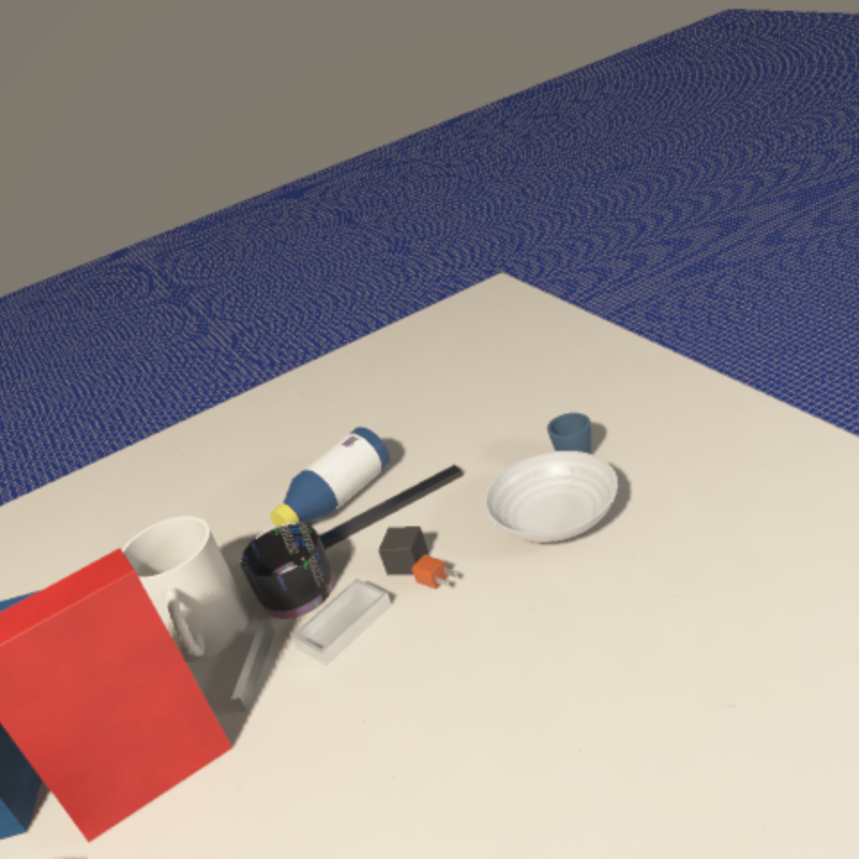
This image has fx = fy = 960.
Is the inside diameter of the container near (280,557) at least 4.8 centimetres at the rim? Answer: Yes.
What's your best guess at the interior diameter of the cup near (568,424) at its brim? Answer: 3.9 centimetres.
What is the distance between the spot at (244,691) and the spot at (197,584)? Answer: 10.5 centimetres.
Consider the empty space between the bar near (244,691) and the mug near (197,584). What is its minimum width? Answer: 2.7 centimetres.
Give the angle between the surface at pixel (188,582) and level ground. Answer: 90°.
